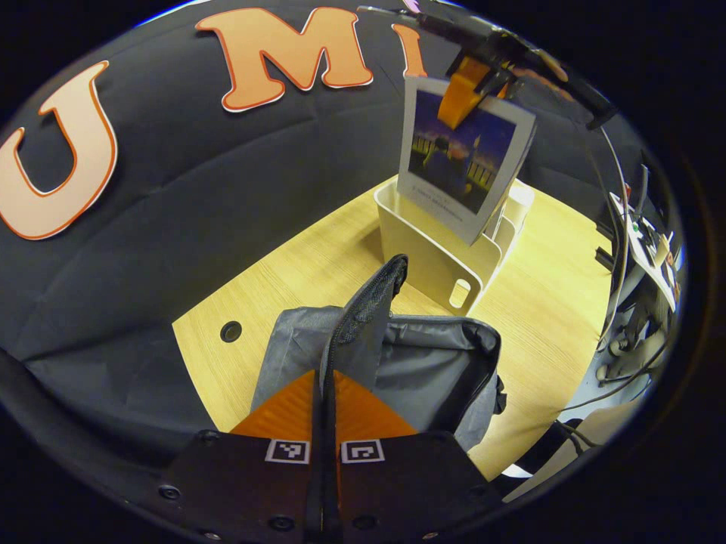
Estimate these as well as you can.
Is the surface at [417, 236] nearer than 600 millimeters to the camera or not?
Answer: yes
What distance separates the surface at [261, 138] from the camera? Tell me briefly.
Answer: The surface at [261, 138] is at a depth of 344 millimeters.
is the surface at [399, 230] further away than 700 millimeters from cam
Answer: no
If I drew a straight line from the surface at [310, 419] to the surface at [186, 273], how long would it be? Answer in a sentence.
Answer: A straight line from the surface at [310, 419] to the surface at [186, 273] would be 486 millimeters long.
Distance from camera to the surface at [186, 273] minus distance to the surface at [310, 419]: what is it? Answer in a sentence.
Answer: Compared with the surface at [310, 419], the surface at [186, 273] is farther from the lens by 329 millimeters.
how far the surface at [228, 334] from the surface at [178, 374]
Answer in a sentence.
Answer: Measured point to point, the surface at [228, 334] and the surface at [178, 374] are 248 millimeters apart.
